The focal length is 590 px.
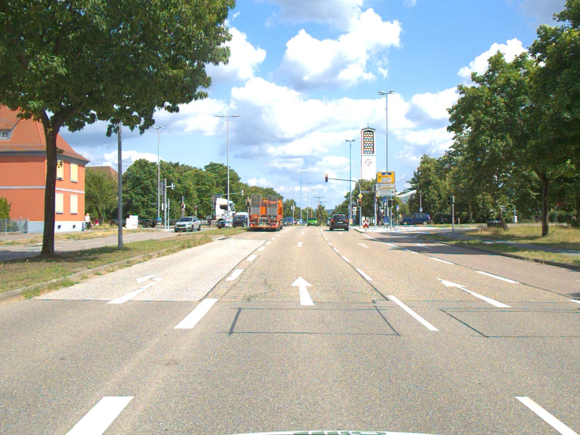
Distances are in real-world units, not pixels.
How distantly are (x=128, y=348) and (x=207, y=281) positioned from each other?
7026 mm

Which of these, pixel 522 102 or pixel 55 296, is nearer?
pixel 55 296

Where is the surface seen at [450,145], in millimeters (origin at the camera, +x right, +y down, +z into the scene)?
(12857, -5448, 46393)

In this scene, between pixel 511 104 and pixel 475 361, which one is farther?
pixel 511 104

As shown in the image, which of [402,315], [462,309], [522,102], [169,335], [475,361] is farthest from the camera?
[522,102]

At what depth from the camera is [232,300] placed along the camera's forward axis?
10886 millimetres

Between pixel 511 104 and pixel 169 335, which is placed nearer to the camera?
pixel 169 335

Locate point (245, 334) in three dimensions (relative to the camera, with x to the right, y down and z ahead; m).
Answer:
(-0.57, 1.44, 7.61)

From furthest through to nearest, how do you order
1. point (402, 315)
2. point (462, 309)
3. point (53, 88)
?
point (53, 88) → point (462, 309) → point (402, 315)

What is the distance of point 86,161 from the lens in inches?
2170

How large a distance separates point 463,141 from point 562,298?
111ft

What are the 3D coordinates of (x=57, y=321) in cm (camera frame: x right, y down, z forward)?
(-330, 141, 842)

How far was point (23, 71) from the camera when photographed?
1390cm

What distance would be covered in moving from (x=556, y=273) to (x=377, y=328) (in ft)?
35.7

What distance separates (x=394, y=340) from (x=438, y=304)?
340cm

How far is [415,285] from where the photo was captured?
527 inches

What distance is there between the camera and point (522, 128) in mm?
33444

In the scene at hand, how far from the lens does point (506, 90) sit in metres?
37.3

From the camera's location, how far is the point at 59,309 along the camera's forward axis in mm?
9631

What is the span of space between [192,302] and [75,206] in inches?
1833

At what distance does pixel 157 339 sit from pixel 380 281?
796cm

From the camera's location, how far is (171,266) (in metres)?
17.7

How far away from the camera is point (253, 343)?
23.3 ft
